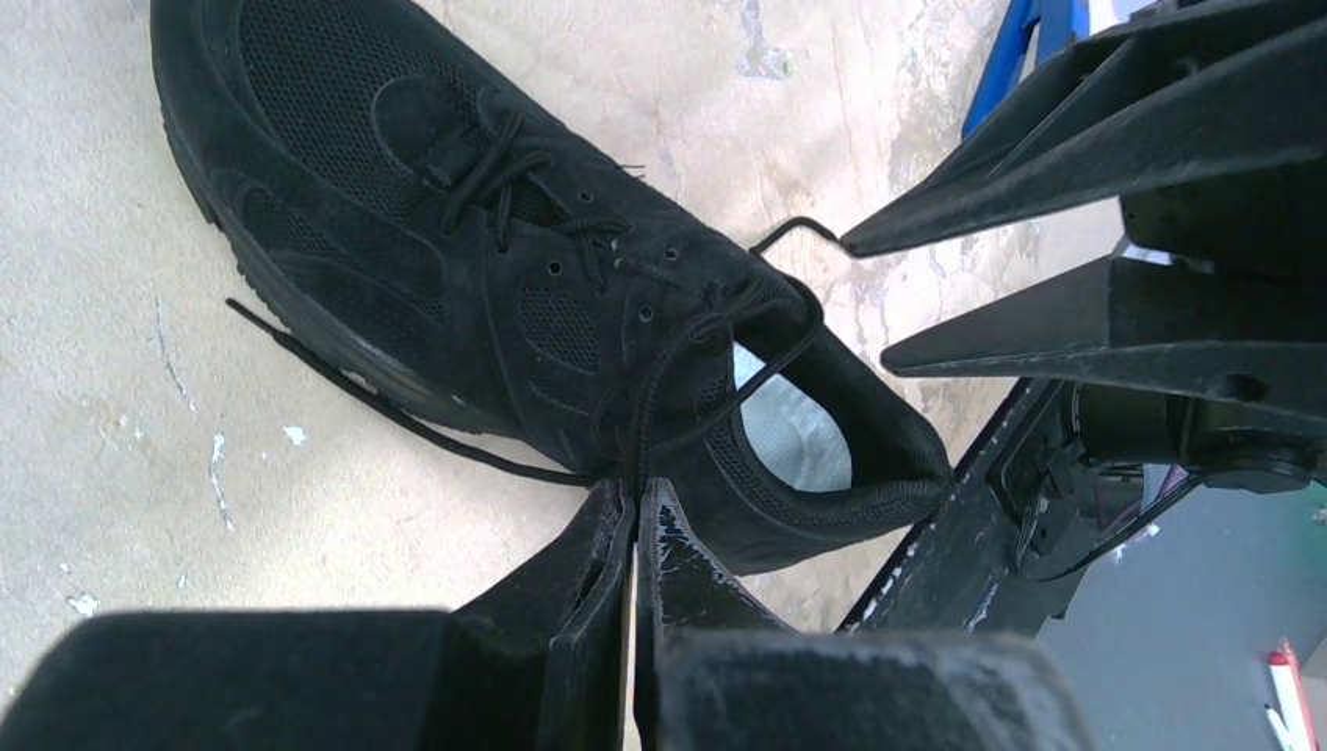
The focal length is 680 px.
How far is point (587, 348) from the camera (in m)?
0.192
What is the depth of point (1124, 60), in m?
0.155
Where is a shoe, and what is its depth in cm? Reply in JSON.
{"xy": [476, 269], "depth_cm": 18.7}
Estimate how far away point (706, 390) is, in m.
0.190
